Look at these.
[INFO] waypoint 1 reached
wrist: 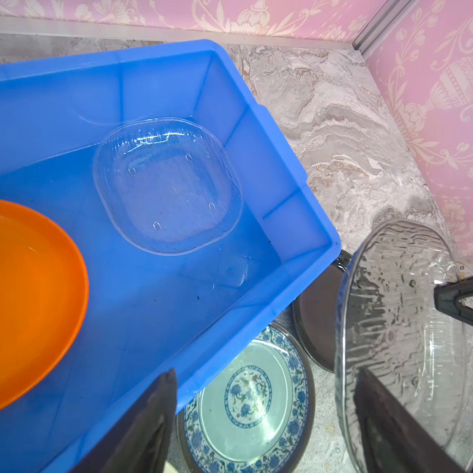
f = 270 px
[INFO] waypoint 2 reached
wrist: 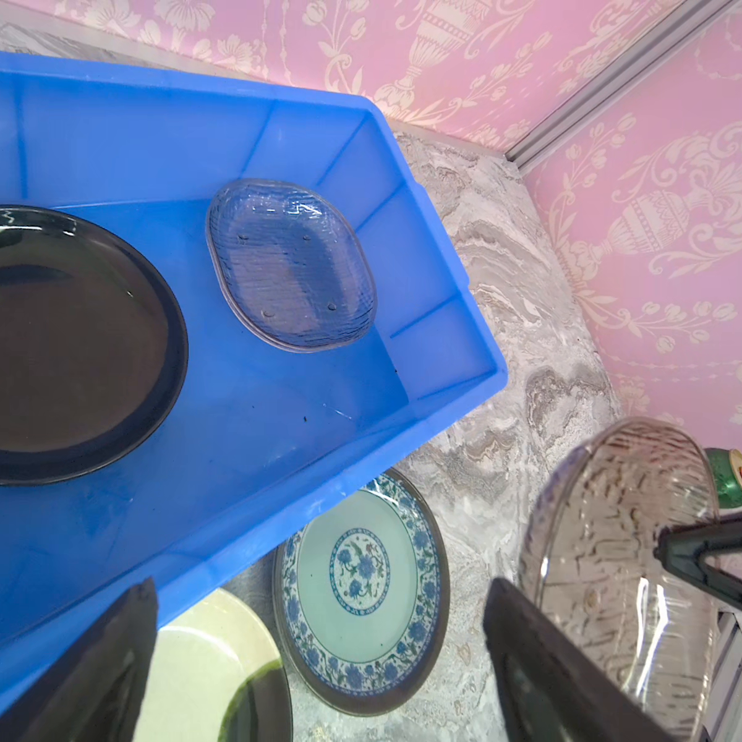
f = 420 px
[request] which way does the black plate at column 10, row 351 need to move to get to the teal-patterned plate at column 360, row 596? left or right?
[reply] Right.
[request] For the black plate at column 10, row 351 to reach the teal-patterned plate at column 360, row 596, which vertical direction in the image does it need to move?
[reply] Down.
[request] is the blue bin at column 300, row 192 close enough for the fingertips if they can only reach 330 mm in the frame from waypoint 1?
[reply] Yes.
